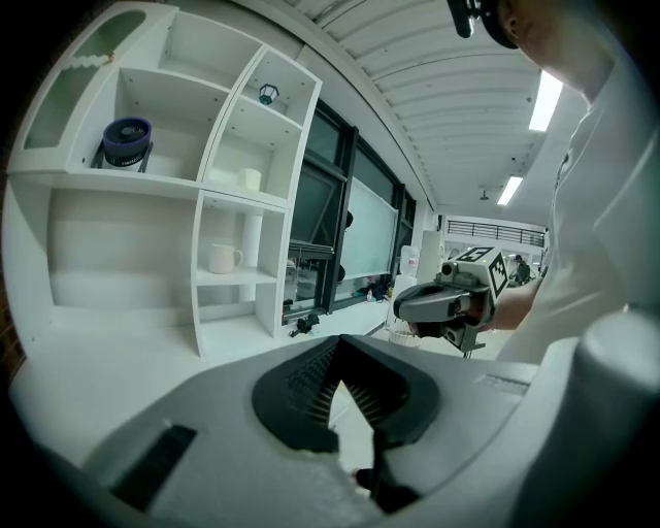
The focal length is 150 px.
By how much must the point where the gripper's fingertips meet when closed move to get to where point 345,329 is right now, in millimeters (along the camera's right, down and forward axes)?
(124, 636, 1403)

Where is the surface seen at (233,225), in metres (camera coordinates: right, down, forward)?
(-0.469, -0.174, 0.652)

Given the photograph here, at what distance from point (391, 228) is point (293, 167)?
2.616 m

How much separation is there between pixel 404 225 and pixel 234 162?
336.0cm

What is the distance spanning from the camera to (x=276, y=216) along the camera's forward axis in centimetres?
54.9

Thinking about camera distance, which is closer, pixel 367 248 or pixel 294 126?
pixel 294 126

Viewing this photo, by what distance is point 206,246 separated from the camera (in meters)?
0.577

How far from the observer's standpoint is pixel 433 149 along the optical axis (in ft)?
6.094

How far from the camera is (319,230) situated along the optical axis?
1.532 meters

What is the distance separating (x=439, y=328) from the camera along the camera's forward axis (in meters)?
0.185

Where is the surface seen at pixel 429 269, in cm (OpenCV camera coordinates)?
(216.5, 16.9, 317.1)

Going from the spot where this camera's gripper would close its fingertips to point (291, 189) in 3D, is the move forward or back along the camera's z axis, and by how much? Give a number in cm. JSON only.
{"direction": "forward", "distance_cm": 39.8}

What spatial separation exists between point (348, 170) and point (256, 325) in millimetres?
1649

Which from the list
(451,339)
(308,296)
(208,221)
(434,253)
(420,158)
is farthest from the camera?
(434,253)

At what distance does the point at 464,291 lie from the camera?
0.172m

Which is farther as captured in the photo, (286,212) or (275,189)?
(275,189)

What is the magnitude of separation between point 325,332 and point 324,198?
4.277ft

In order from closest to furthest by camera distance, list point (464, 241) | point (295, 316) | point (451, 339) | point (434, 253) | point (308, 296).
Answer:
1. point (451, 339)
2. point (295, 316)
3. point (308, 296)
4. point (434, 253)
5. point (464, 241)

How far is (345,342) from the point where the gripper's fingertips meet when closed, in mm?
10

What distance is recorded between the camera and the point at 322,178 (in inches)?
55.97

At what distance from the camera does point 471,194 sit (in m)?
2.775

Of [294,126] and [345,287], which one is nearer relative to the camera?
[294,126]

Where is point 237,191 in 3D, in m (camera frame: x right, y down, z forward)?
(-0.278, -0.207, 0.390)

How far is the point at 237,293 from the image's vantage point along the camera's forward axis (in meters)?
0.656

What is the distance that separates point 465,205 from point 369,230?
3.539 metres

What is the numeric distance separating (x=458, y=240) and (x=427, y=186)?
5199mm

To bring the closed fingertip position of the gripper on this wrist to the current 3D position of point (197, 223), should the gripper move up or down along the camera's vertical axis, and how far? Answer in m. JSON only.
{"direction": "up", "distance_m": 0.156}
